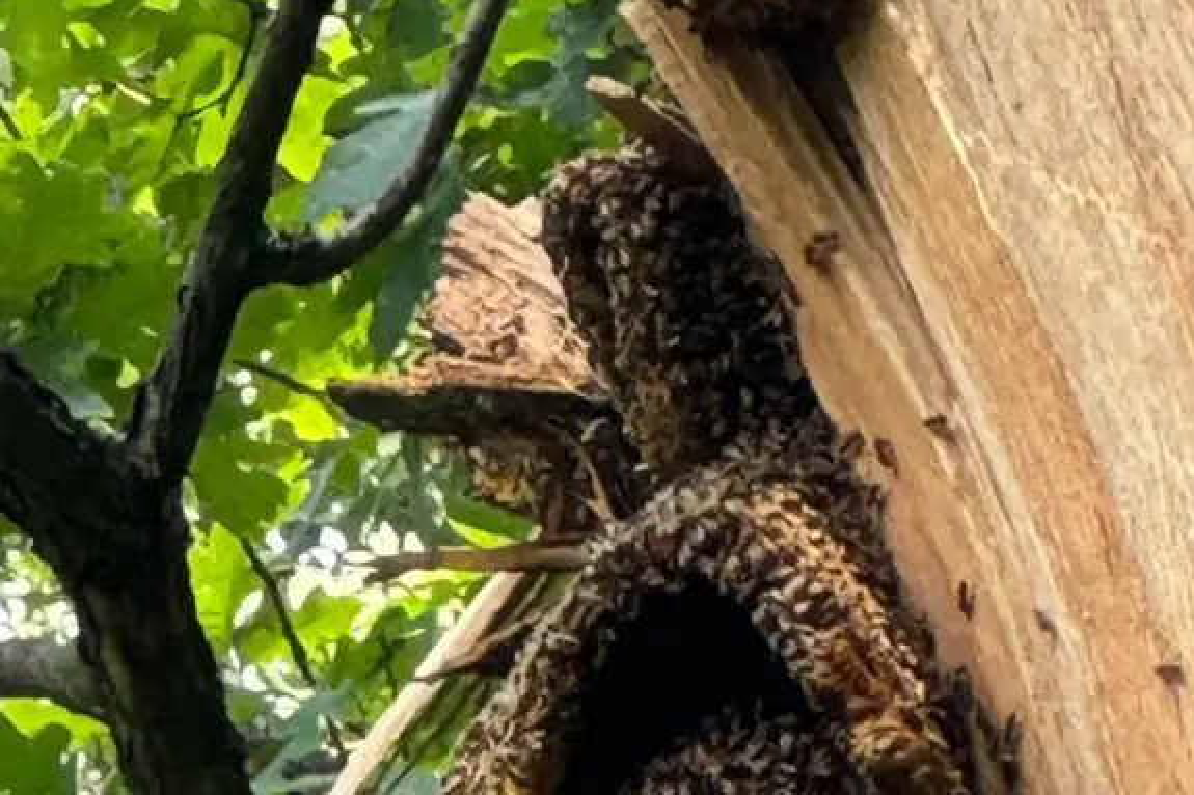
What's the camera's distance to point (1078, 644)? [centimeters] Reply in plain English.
In camera coordinates, point (1078, 644) has a depth of 112.8 cm.
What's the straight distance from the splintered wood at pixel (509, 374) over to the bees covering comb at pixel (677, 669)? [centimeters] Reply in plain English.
The estimated distance from the bees covering comb at pixel (677, 669) to the splintered wood at pixel (509, 374) is 22.9 cm.
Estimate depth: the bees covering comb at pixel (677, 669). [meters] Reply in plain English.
The camera sees the bees covering comb at pixel (677, 669) at a depth of 1.182 m.
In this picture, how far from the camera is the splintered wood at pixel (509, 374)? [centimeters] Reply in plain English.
From the lens, the splintered wood at pixel (509, 374) is about 136.4 cm away.
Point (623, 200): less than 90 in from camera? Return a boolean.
true
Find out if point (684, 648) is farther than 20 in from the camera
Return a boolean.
true
